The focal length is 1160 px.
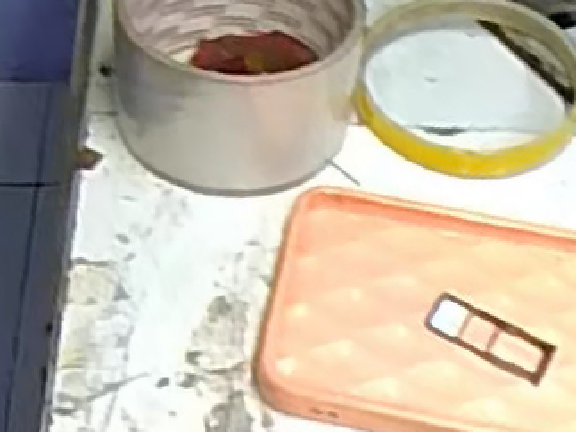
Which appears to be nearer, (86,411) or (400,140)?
(86,411)

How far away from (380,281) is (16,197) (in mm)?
1269

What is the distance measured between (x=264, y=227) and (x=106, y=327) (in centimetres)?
6.2

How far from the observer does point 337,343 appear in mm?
352

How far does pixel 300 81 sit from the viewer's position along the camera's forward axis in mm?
361

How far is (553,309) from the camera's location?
365 mm

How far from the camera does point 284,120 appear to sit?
1.234 ft

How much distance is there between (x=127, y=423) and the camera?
33.2 cm

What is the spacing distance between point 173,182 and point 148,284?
4.2cm

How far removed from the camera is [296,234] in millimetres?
374

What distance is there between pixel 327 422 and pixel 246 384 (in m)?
0.03

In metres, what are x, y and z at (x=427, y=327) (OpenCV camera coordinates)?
(0.042, 0.034, 0.357)

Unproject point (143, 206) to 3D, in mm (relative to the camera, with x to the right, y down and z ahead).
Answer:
(-48, -3, 383)

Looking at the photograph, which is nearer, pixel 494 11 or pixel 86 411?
pixel 86 411

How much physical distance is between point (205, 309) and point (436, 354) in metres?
0.07

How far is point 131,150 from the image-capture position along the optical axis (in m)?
0.40

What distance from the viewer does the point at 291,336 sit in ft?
1.15

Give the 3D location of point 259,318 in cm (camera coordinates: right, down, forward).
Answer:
(-0.9, 3.1, 35.6)

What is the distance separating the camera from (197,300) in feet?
1.18

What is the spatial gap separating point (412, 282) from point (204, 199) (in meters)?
0.07
